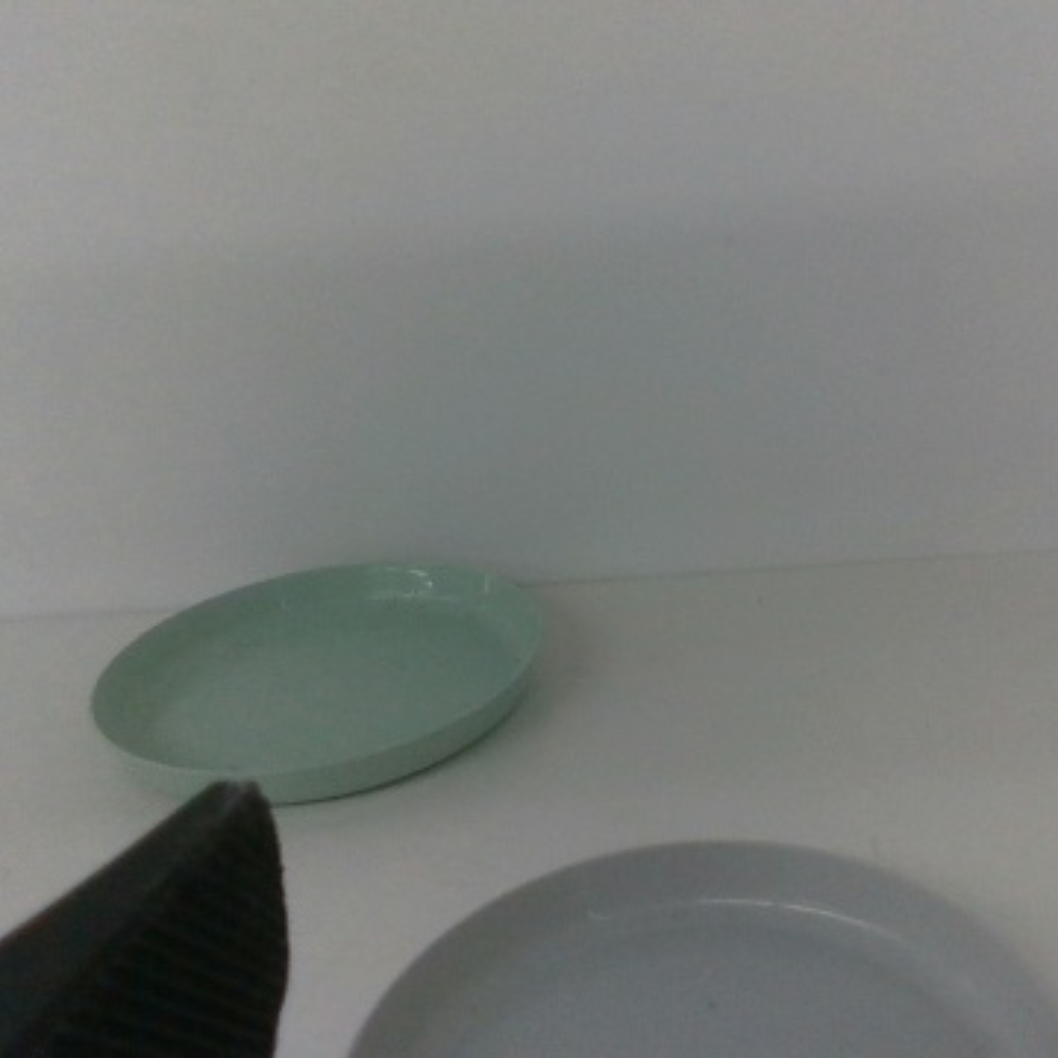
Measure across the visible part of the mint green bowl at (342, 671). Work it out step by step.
Physical size ≈ 18.0 cm
Edges: (107, 737), (538, 629)
Size in the image = √((538 - 107)² + (737 - 629)²) = 444 px
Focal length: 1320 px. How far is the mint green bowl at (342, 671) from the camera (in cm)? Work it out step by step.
Depth = focal length · physical size / size in the image = 1320 · 18.0 / 444 = 53.5 cm
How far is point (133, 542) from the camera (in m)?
0.65
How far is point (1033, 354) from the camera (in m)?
0.61
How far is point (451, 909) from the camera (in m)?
0.42
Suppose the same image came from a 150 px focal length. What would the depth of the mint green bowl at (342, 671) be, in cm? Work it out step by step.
Depth = focal length · physical size / size in the image = 150 · 18.0 / 444 = 6.1 cm
